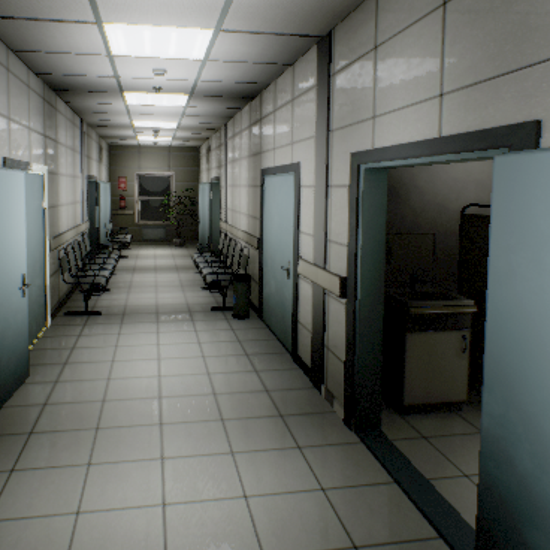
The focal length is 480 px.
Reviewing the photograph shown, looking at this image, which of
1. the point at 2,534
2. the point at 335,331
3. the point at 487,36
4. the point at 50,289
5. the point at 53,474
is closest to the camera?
the point at 487,36

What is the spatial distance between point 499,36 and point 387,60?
1.08 metres

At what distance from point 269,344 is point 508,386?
13.3 feet

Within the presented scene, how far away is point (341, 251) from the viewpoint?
13.4ft

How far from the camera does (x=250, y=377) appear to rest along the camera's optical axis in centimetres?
499

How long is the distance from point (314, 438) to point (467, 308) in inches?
64.8

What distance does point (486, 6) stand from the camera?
7.36 feet

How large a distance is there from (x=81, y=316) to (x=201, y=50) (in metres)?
4.32

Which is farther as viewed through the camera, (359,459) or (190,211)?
(190,211)

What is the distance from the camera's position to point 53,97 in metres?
6.46

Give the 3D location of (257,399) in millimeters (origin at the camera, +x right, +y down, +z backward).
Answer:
(-183, 1097, -4486)

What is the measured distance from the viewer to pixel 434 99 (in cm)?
269

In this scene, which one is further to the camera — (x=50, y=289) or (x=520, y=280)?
(x=50, y=289)

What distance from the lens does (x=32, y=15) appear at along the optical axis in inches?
137

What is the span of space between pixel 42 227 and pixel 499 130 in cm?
552

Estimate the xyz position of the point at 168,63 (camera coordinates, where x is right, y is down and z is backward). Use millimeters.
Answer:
(-1201, -2370, -5005)

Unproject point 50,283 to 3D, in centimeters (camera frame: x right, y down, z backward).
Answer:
(-320, 9, -653)

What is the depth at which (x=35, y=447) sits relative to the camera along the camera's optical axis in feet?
11.5

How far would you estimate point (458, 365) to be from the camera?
14.3 feet

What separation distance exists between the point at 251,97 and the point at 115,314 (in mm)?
3888

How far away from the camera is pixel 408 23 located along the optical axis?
2887 millimetres

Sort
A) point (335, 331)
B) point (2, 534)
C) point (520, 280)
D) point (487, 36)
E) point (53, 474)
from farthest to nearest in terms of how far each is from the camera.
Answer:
point (335, 331)
point (53, 474)
point (2, 534)
point (487, 36)
point (520, 280)
